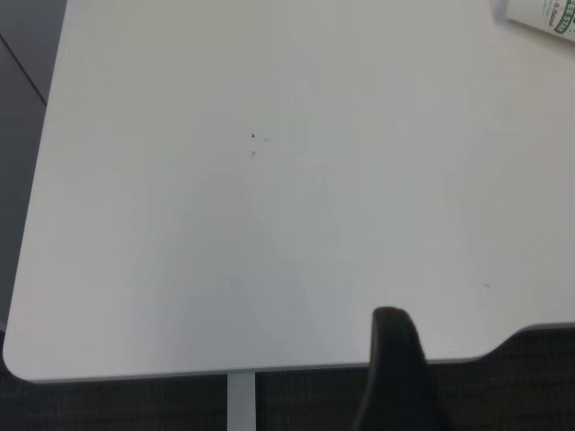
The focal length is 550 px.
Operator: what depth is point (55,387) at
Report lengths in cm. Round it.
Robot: It's about 134 cm away.
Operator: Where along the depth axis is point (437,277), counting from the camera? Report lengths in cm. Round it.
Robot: Maybe 49 cm.
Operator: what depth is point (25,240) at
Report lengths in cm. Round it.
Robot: Somewhere near 52 cm.
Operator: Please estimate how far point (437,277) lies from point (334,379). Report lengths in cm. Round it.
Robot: That's roughly 90 cm.
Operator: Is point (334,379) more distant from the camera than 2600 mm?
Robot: No.
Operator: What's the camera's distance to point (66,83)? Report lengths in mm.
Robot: I'd say 600 mm.
